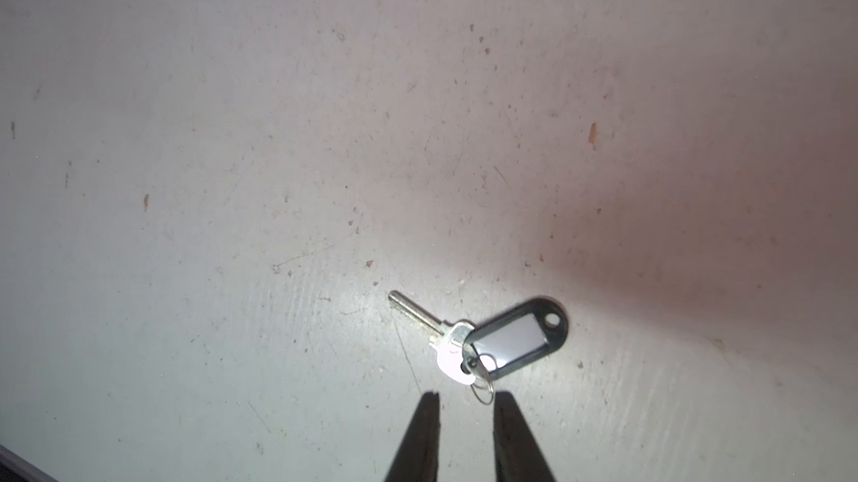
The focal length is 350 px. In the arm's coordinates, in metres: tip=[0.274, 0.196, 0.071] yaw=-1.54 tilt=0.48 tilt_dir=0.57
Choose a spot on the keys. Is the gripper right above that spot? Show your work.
Keys: at (468, 339)
Where the gripper would land: (502, 329)
Offset right in the image ≈ -0.015 m
Offset up in the image ≈ -0.007 m
Image right, in the arm's axes = (cos(yaw), sin(yaw)) = (cos(-1.54), sin(-1.54)) = (0.031, -1.000)
Image up, in the arm's axes = (-sin(yaw), cos(yaw)) = (1.000, 0.031)
Move = offset right × image right + offset up × image up = -0.015 × (0.031, -1.000) + (-0.007) × (1.000, 0.031) = (-0.007, 0.015) m
New position = tip + move = (0.274, 0.196) + (-0.007, 0.015) = (0.267, 0.211) m
Distance to move = √((-0.007)² + 0.015²) = 0.017 m
Lined up (within 0.02 m)? 0.017 < 0.02, so yes
